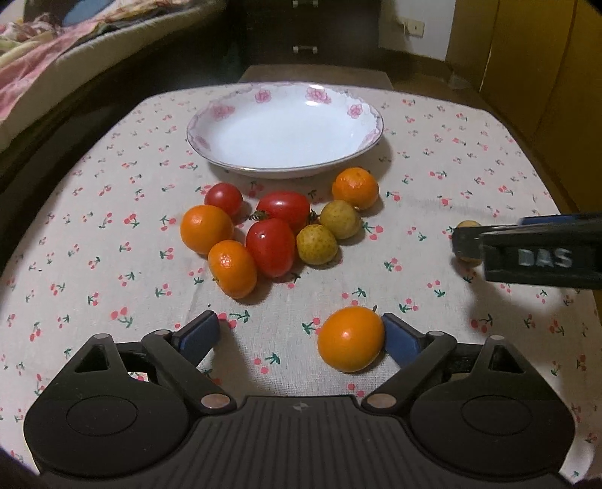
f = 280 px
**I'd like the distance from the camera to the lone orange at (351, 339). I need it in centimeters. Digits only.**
12.9

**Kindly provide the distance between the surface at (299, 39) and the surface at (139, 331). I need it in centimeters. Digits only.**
109.8

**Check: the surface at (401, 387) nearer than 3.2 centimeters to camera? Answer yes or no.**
no

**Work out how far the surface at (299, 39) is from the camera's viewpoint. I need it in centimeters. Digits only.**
83.6

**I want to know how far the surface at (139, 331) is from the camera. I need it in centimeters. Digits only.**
15.4

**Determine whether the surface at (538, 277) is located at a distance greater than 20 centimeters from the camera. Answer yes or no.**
no

